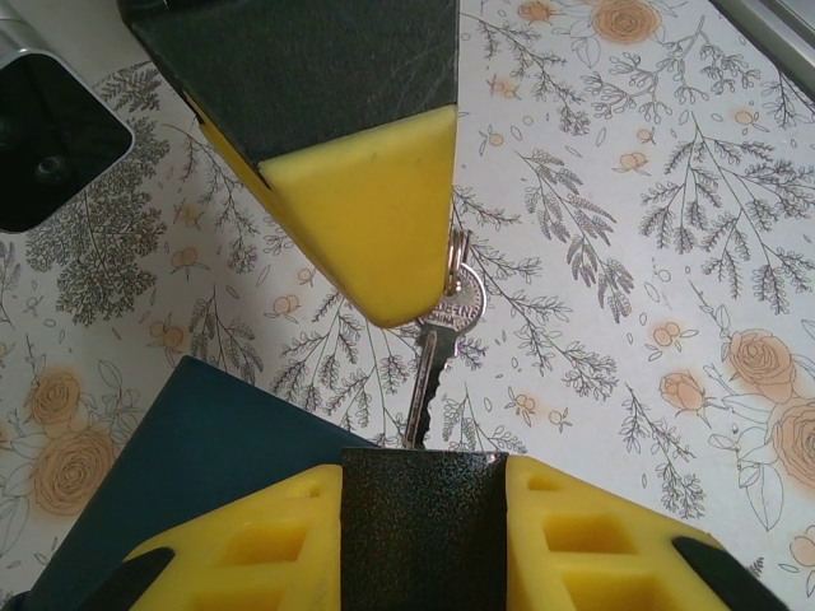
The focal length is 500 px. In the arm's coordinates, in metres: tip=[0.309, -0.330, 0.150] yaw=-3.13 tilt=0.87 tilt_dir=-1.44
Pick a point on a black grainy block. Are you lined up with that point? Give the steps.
Black grainy block: at (423, 514)
Going straight down, the gripper lands at: (421, 487)
Gap right in the picture ≈ 0.001 m
Gap up in the picture ≈ -0.005 m
Picture right, in the arm's axes = (cos(yaw), sin(yaw)) = (cos(-3.13), sin(-3.13)) = (-1.000, -0.012)
Picture up, in the arm's axes = (-sin(yaw), cos(yaw)) = (0.012, -1.000)
Move = gap right × picture right + gap up × picture up = 0.001 × (-1.000, -0.012) + (-0.005) × (0.012, -1.000) = (-0.001, 0.005) m
New position = tip + move = (0.309, -0.330) + (-0.001, 0.005) = (0.308, -0.325) m
Distance to move = √((-0.001)² + 0.005²) = 0.005 m
Lined up (within 0.02 m)? 0.005 < 0.02, so yes
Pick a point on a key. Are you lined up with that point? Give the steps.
Key: at (460, 311)
Going straight down, the gripper lands at: (421, 487)
Gap right in the picture ≈ 0.009 m
Gap up in the picture ≈ 0.033 m
Picture right, in the arm's axes = (cos(yaw), sin(yaw)) = (cos(-3.13), sin(-3.13)) = (-1.000, -0.012)
Picture up, in the arm's axes = (-sin(yaw), cos(yaw)) = (0.012, -1.000)
Move = gap right × picture right + gap up × picture up = 0.009 × (-1.000, -0.012) + 0.033 × (0.012, -1.000) = (-0.009, -0.033) m
New position = tip + move = (0.309, -0.330) + (-0.009, -0.033) = (0.300, -0.363) m
Distance to move = √((-0.009)² + (-0.033)²) = 0.034 m
Lined up (within 0.02 m)? 0.034 ≥ 0.02, so no
